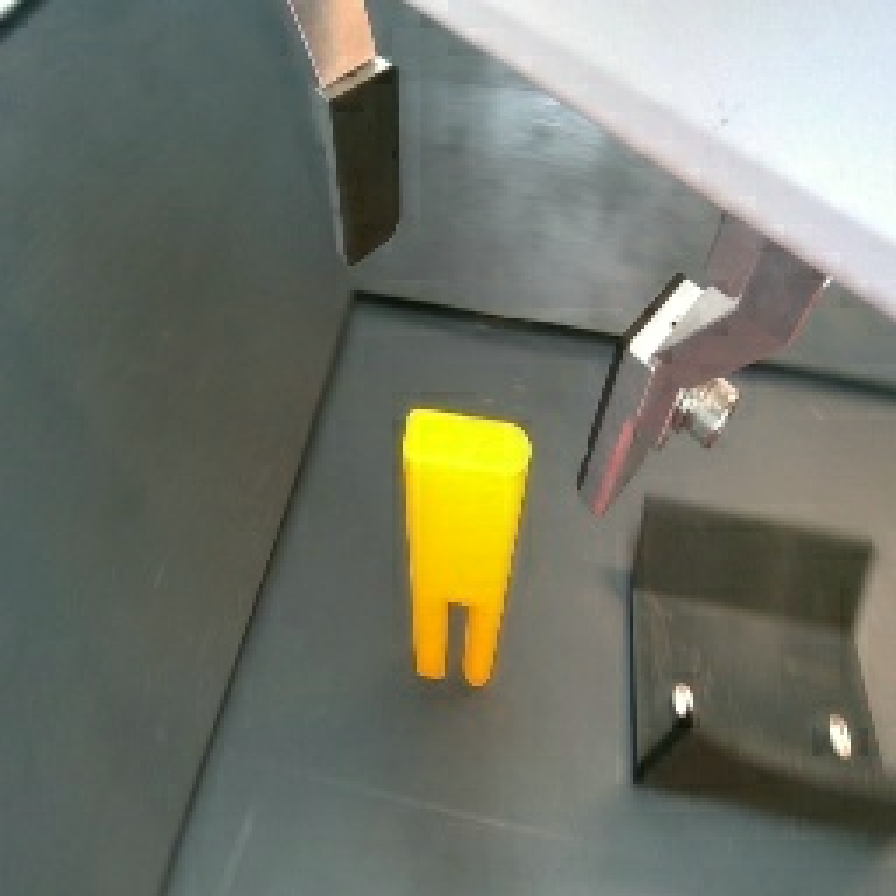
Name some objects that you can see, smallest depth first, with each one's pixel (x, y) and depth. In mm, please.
1. yellow plastic block: [467, 477], 173 mm
2. black metal bracket: [747, 677], 286 mm

